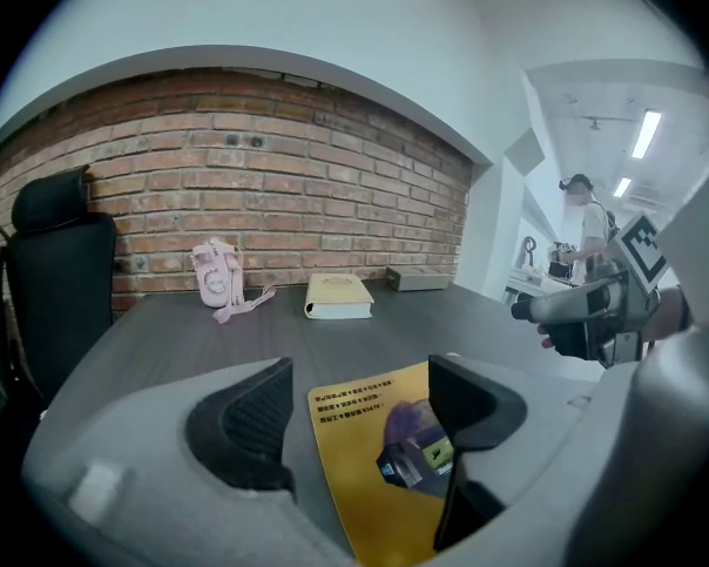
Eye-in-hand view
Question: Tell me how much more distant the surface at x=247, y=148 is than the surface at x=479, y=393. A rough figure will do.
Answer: 13 inches

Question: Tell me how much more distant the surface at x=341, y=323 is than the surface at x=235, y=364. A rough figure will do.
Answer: 6 inches

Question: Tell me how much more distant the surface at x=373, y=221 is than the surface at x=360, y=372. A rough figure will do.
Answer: 15 inches

